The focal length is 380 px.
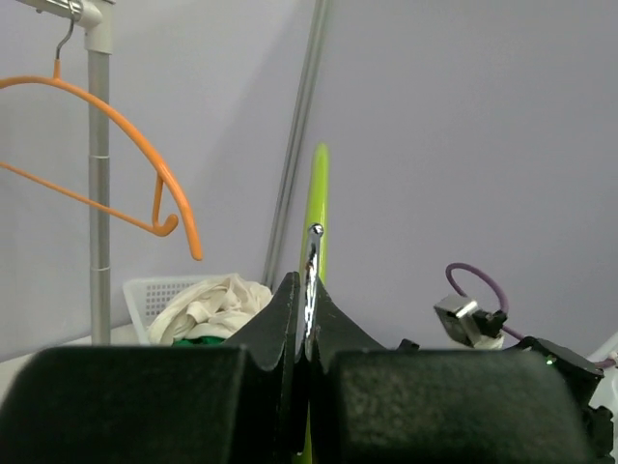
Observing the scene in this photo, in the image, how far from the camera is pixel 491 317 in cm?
32.9

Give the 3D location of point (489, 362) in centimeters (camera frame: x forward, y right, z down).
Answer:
(3.3, 1.6, 1.1)

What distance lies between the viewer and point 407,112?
2.787 feet

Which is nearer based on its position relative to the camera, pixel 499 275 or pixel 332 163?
pixel 499 275

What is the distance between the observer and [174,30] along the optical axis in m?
0.680

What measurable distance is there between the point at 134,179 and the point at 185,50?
26.3 centimetres

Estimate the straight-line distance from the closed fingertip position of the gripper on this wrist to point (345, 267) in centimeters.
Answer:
85.7

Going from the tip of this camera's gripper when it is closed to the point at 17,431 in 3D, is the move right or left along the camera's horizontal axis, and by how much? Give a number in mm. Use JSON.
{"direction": "left", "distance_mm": 21}

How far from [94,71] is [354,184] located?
65.6 centimetres

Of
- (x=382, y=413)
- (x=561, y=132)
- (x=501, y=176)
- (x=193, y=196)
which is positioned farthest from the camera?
(x=193, y=196)

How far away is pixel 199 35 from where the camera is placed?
2.364 ft

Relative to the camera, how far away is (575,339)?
70.9cm

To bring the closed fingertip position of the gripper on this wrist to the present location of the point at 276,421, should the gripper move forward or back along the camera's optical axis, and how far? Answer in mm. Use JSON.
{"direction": "back", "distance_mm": 90}

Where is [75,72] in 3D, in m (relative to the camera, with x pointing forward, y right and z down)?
(0.579, -0.365, -0.254)

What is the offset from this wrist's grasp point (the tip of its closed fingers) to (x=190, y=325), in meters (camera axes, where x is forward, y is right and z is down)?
(0.554, -0.222, 0.148)

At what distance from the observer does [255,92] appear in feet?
2.883

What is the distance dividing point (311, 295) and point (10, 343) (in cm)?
74.0

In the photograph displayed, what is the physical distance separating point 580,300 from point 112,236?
89.3 cm

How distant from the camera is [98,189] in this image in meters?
0.435

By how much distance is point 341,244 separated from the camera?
0.996 metres

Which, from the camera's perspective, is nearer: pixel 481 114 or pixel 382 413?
pixel 382 413

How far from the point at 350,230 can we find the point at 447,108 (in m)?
0.366

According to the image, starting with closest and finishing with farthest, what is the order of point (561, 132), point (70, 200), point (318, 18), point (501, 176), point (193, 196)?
point (70, 200), point (561, 132), point (501, 176), point (193, 196), point (318, 18)

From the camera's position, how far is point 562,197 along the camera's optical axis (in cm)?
69.4

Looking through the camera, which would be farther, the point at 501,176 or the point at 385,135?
the point at 385,135

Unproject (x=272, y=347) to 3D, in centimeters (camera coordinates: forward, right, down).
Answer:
(7.8, -0.8, 2.3)
